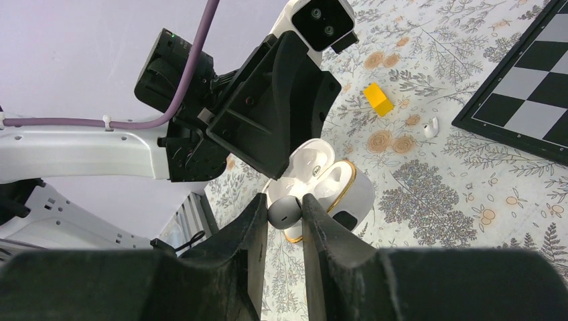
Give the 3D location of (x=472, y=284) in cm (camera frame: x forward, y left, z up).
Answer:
(3.1, -2.0, -1.3)

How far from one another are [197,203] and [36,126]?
1.650ft

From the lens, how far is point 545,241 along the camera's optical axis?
9.98 inches

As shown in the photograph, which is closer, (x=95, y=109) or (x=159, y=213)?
(x=95, y=109)

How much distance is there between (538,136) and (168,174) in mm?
381

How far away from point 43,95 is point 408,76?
697 mm

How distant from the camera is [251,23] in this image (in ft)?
2.27

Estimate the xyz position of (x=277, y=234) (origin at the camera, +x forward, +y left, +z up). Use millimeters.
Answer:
(496, 16, -121)

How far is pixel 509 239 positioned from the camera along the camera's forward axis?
0.893 ft

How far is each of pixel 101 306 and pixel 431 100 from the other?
0.45 metres

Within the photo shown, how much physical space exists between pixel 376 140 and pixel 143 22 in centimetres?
53.3

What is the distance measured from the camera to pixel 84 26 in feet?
1.85

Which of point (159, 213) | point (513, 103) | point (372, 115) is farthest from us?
point (159, 213)

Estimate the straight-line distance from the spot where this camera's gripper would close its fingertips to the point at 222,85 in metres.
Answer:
0.17

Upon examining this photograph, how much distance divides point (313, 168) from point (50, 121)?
0.993 ft

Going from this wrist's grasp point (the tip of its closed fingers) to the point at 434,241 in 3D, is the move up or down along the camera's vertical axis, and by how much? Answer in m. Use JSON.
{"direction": "down", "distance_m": 0.068}

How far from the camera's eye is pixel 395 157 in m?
0.40

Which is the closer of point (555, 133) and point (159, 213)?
point (555, 133)

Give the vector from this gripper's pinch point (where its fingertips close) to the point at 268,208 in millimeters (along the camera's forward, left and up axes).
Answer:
(-3, 8, -4)

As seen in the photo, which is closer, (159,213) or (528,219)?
(528,219)

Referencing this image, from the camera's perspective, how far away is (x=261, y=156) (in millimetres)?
179

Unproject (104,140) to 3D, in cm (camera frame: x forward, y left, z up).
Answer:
(29.7, 18.8, 2.4)

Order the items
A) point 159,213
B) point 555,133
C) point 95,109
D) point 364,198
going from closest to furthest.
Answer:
point 364,198, point 555,133, point 95,109, point 159,213

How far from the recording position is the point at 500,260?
33 millimetres

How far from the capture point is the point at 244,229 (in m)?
0.09

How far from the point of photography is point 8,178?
28.9 centimetres

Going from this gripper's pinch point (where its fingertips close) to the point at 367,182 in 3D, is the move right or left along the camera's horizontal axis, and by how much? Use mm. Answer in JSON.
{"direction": "right", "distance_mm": 43}
